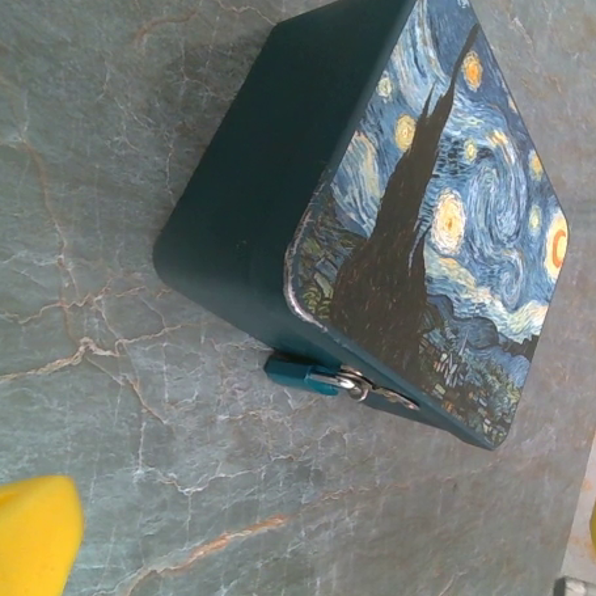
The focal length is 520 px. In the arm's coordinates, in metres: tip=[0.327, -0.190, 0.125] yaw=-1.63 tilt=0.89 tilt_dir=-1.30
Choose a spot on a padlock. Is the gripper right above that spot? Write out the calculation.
Padlock: at (296, 375)
Where the gripper would land: (71, 377)
Offset right in the picture ≈ 0.082 m
Offset up in the picture ≈ -0.017 m
Picture right, in the arm's axes = (cos(yaw), sin(yaw)) = (cos(-1.63), sin(-1.63)) = (-0.059, -0.998)
Picture up, in the arm's axes = (-sin(yaw), cos(yaw)) = (0.998, -0.059)
Move = offset right · picture right + offset up · picture up = 0.082 · (-0.059, -0.998) + (-0.017) · (0.998, -0.059) = (-0.022, -0.081) m
Goal = tip + move = (0.327, -0.190) + (-0.022, -0.081) = (0.305, -0.271) m
Distance to move = √((-0.022)² + (-0.081)²) = 0.084 m
Lined up (within 0.02 m)? 0.084 ≥ 0.02, so no
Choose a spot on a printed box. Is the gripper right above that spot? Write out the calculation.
Printed box: at (414, 219)
Where the gripper would land: (71, 377)
Offset right in the picture ≈ 0.083 m
Offset up in the picture ≈ 0.048 m
Picture right, in the arm's axes = (cos(yaw), sin(yaw)) = (cos(-1.63), sin(-1.63)) = (-0.059, -0.998)
Picture up, in the arm's axes = (-sin(yaw), cos(yaw)) = (0.998, -0.059)
Move = offset right · picture right + offset up · picture up = 0.083 · (-0.059, -0.998) + 0.048 · (0.998, -0.059) = (0.043, -0.086) m
Goal = tip + move = (0.327, -0.190) + (0.043, -0.086) = (0.370, -0.276) m
Distance to move = √(0.043² + (-0.086)²) = 0.096 m
Lined up (within 0.02 m)? 0.096 ≥ 0.02, so no
